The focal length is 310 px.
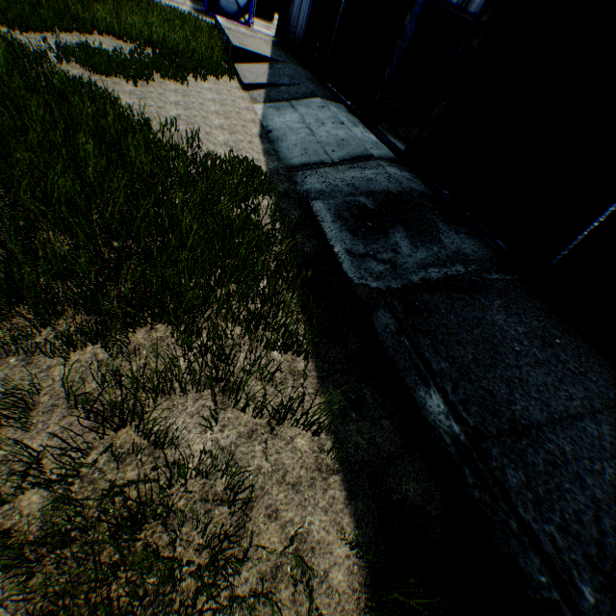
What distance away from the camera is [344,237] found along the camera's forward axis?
530cm

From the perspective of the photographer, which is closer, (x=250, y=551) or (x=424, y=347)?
(x=250, y=551)

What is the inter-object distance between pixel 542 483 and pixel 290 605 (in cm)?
222

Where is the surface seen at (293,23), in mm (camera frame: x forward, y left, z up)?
(15430, 747, 14248)

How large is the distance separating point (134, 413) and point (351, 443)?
1981mm

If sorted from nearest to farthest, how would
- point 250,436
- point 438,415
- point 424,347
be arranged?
point 250,436 → point 438,415 → point 424,347

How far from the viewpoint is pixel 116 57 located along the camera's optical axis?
328 inches

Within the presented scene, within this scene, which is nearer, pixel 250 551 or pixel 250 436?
pixel 250 551

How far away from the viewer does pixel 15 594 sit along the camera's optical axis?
164cm

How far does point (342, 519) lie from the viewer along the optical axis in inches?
102

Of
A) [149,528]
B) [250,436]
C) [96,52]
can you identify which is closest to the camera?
[149,528]

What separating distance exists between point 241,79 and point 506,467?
45.9ft

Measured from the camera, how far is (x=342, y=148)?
783cm

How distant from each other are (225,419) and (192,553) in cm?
98

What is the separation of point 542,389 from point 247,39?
17.7m

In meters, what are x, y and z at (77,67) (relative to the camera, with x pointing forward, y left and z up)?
(7.55, 5.65, 5.89)

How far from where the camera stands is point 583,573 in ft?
7.18

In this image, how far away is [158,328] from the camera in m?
3.29

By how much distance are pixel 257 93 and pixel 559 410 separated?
39.0ft

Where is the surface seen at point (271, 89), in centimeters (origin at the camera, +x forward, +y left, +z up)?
(1079, 126, 767)

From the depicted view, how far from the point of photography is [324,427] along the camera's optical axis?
114 inches

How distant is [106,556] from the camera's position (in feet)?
6.63

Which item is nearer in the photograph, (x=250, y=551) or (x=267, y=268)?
(x=250, y=551)
